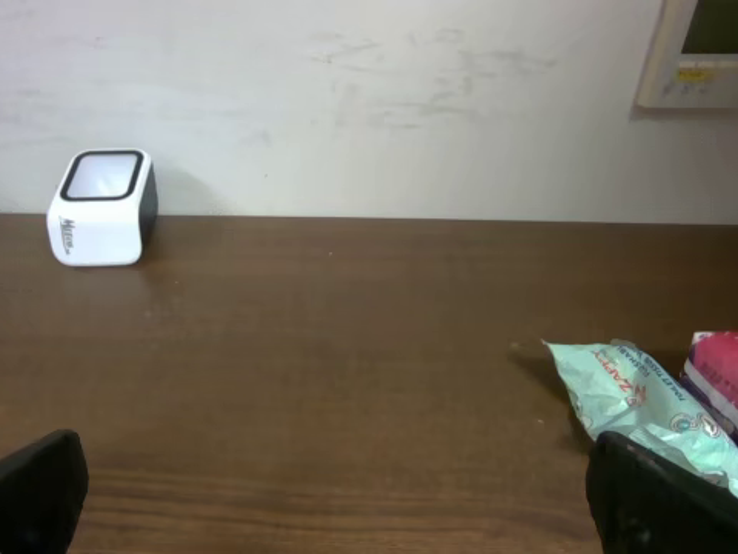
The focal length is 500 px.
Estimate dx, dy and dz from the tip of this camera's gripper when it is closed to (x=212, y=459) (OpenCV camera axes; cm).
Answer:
(-8.8, 7.7, 20.4)

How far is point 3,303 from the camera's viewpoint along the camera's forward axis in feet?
1.404

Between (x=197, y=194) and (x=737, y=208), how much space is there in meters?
0.674

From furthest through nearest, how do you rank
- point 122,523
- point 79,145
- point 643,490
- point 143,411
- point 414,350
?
point 79,145 > point 414,350 > point 143,411 > point 122,523 > point 643,490

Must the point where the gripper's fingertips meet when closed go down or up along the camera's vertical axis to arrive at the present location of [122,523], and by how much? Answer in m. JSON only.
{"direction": "down", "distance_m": 0.098}

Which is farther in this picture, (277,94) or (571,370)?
(277,94)

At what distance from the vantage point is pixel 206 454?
30.1 cm

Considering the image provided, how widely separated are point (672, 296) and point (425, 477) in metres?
0.343

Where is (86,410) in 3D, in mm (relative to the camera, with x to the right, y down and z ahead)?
(-193, 91, 326)

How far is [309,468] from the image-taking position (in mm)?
298

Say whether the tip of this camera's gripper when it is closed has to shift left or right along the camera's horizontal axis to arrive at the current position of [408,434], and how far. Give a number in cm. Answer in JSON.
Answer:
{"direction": "right", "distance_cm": 3.2}

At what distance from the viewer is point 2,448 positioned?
29.2 cm

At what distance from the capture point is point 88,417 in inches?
12.58

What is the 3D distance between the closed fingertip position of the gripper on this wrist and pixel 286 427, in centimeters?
24.3

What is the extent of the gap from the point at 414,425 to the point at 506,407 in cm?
6.8

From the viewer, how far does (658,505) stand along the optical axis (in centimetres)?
7.8

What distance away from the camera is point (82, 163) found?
20.34 inches

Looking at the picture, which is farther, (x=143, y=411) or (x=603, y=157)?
(x=603, y=157)

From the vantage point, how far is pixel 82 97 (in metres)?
0.543

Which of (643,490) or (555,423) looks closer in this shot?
(643,490)

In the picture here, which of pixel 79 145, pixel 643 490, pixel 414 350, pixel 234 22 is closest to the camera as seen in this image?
pixel 643 490

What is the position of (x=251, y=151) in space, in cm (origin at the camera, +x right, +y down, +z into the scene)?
(-14.1, -14.9, 58.5)

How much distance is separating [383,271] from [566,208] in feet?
0.912

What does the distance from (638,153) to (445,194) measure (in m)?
0.230

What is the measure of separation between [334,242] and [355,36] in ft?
0.731

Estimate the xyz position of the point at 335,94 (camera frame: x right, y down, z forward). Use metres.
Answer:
(-0.038, -0.205, 0.560)

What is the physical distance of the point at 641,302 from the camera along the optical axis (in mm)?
486
